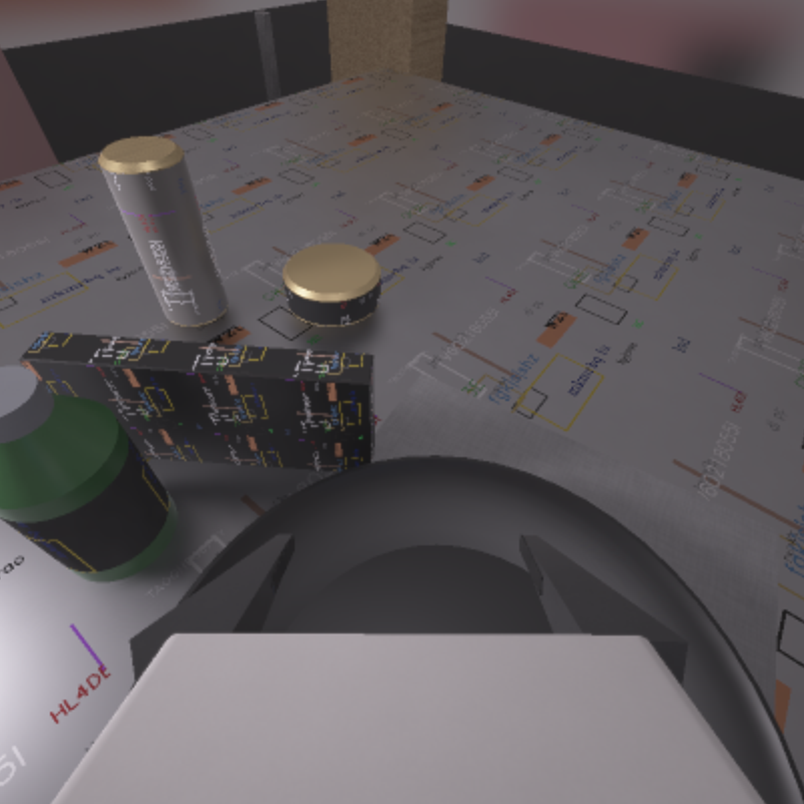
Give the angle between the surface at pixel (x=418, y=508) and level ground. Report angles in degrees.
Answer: 24°
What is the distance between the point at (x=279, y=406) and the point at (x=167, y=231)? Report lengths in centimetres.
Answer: 17.1 cm
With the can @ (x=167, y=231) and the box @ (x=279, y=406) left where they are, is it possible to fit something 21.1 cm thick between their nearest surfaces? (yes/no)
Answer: no
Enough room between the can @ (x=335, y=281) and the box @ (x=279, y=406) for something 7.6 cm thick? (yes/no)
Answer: yes
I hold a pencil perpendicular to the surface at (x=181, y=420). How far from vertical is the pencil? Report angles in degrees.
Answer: 90°
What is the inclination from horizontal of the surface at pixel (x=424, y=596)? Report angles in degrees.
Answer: 0°
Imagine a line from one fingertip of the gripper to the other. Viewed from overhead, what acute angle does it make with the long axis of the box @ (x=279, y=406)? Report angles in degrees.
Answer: 3°
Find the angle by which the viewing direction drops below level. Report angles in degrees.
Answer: 50°
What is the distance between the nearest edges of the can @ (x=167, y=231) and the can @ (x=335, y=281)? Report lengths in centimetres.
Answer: 5.1 cm
